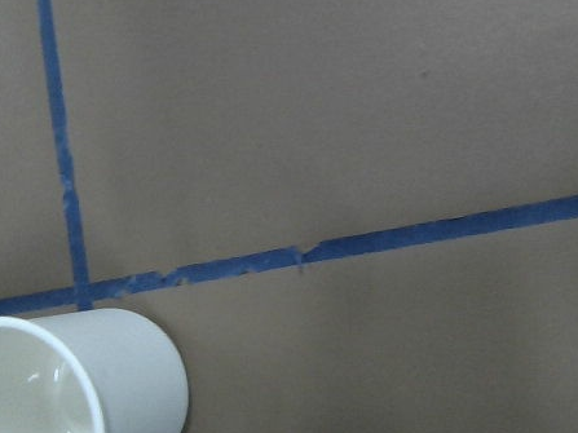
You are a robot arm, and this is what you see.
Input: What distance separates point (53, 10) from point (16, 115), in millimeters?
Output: 64 mm.
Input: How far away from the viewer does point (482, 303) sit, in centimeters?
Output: 27.4 cm.
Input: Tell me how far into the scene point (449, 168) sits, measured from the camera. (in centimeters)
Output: 28.2 cm.
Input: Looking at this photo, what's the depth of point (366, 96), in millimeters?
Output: 295 mm.
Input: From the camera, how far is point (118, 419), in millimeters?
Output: 240 mm.
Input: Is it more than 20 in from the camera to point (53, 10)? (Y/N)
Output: N.
